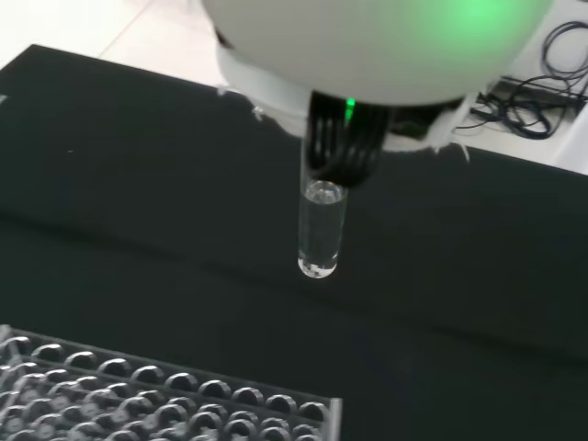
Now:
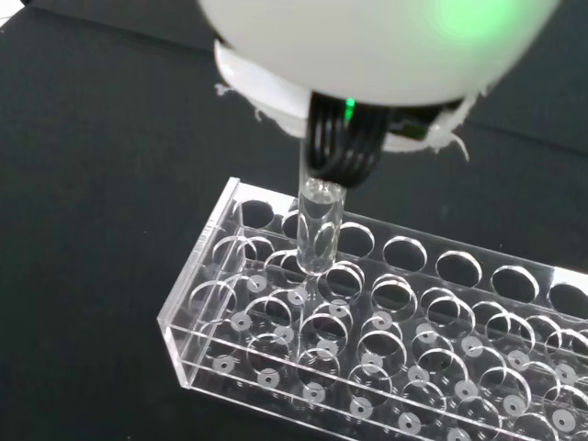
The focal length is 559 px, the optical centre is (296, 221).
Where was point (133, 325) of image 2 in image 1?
out of view
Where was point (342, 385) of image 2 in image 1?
out of view
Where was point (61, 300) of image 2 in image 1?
out of view
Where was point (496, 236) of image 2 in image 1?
[210, 348]
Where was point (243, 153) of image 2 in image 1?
[31, 296]
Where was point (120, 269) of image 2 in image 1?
out of view
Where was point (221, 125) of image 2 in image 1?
[17, 274]
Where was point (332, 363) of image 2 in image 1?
out of view
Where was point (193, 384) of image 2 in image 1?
out of view
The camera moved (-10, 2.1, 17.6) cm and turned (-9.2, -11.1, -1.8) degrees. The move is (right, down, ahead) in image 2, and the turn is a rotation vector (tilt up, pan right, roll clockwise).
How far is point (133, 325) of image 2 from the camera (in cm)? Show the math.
Match in image 1: out of view, so can't triangulate
Estimated depth ~ 29.7 cm
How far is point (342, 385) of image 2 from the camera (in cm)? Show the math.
Match in image 1: out of view, so can't triangulate
Estimated depth ~ 27.9 cm
